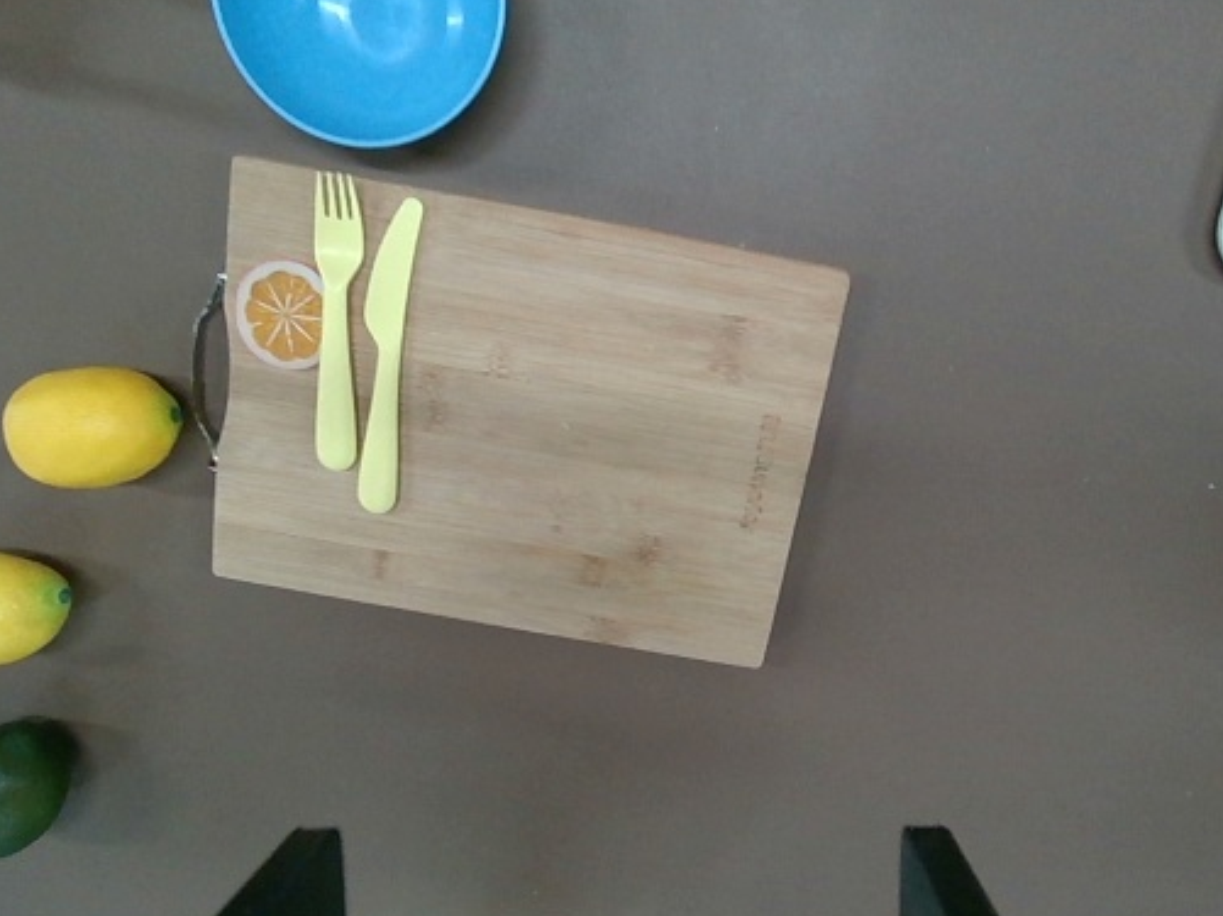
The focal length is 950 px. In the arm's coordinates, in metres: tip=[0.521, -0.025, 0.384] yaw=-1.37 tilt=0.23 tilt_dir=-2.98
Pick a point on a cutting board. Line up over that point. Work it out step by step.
Cutting board: at (613, 387)
Going straight down, the gripper lands at: (668, 389)
Gap right in the image ≈ -0.029 m
Gap up in the image ≈ 0.003 m
Image right, in the arm's axes = (cos(yaw), sin(yaw)) = (cos(-1.37), sin(-1.37)) = (0.199, -0.980)
Image up, in the arm's axes = (-sin(yaw), cos(yaw)) = (0.980, 0.199)
Move = gap right × image right + gap up × image up = -0.029 × (0.199, -0.980) + 0.003 × (0.980, 0.199) = (-0.003, 0.029) m
New position = tip + move = (0.521, -0.025) + (-0.003, 0.029) = (0.518, 0.004) m
Distance to move = √((-0.003)² + 0.029²) = 0.029 m
Lined up before the move (within 0.02 m)? 0.029 ≥ 0.02, so no
